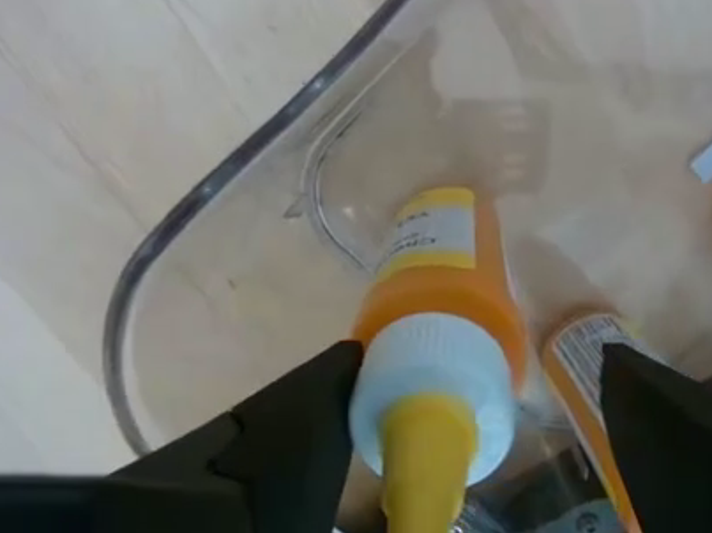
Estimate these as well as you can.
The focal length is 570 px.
The depth of the yellow-orange bottle at 437,325 is 9.3 centimeters.
The estimated depth of the surface at 384,30 from the camera is 16.2 centimeters.
Along the camera's viewing axis, the surface at 594,152 is 17.2 centimeters out.
